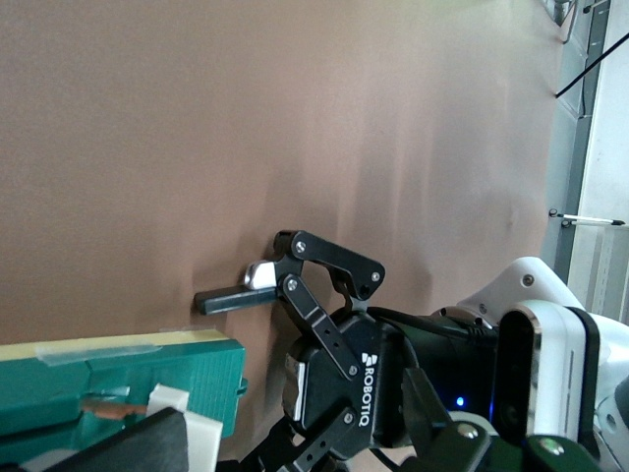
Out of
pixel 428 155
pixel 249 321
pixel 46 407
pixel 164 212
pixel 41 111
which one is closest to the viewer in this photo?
pixel 46 407

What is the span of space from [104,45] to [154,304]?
112mm

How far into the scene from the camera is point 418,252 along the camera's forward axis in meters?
0.34

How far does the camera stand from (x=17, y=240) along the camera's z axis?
0.14m

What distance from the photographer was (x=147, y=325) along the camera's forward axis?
0.582 ft

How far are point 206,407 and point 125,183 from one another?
0.341 ft

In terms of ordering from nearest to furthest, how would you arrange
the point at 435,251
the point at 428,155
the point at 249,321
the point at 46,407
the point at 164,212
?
the point at 46,407, the point at 164,212, the point at 249,321, the point at 428,155, the point at 435,251

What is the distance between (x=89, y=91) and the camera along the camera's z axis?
150mm

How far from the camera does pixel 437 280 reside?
0.37 metres

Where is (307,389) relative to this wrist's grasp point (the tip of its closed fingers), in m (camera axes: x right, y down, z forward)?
(0.006, 0.018, 0.030)

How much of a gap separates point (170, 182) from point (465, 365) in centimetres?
18.6

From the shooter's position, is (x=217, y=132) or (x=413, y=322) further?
(x=413, y=322)

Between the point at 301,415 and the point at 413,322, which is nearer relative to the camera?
the point at 301,415

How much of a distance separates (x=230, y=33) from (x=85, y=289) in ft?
0.45

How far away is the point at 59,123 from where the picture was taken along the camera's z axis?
0.14 meters

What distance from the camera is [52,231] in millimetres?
147

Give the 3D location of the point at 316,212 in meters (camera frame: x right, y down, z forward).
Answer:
(0.000, -0.016, 0.246)

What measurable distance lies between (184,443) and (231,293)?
0.247 ft

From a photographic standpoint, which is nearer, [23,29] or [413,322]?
[23,29]

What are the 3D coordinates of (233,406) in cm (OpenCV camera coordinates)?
(-3.9, 7.8, 17.6)

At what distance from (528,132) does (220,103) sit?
1.486 feet

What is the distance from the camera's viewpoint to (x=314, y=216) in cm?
24.5

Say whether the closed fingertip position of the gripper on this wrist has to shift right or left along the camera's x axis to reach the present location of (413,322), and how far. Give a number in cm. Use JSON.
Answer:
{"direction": "right", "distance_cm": 6.7}

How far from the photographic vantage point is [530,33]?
46.3 cm

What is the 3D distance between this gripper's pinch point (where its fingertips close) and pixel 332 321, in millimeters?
45

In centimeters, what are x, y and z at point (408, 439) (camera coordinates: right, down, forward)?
(5.2, 11.6, 21.7)

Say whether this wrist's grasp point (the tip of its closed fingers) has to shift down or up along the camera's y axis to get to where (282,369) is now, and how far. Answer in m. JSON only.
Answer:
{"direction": "down", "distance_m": 0.023}
